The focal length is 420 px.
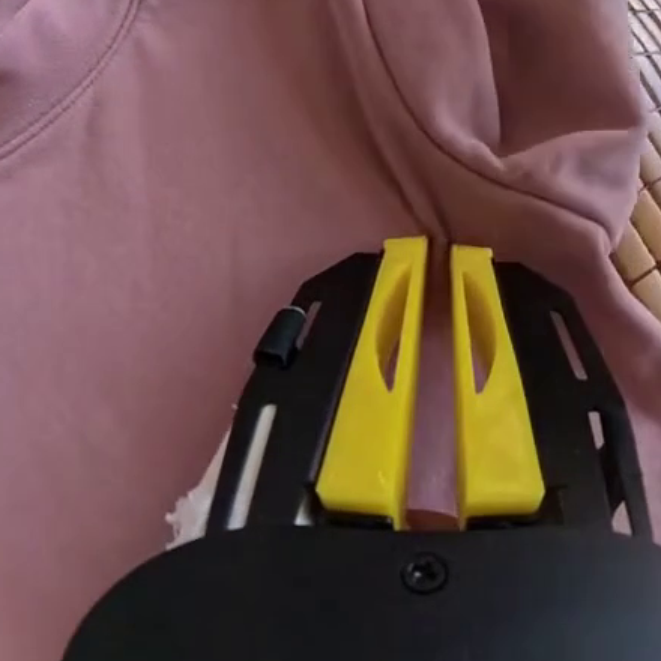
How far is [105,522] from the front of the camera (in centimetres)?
19.0

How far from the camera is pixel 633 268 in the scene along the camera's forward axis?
0.22 metres

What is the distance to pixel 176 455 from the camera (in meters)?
0.19

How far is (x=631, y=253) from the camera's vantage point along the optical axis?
0.22 metres

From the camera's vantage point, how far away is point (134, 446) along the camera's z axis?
190 millimetres

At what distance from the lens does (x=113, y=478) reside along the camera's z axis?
7.53 inches

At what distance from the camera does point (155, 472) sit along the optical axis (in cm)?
19.0

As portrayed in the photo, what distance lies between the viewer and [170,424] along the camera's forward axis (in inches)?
7.39
